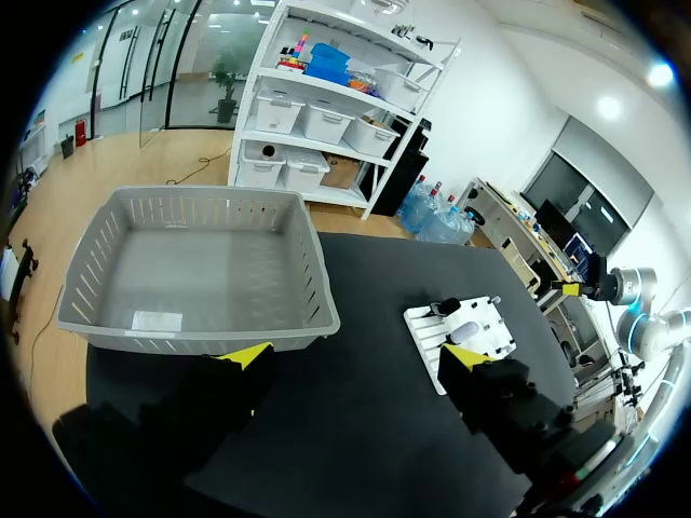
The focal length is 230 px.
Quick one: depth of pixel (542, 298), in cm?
174.1 cm
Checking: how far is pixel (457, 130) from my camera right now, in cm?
189.4 cm
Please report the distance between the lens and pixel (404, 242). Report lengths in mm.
533 mm
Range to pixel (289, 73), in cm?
91.0 cm
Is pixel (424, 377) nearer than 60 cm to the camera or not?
Yes
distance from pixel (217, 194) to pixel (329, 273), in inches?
8.9 in
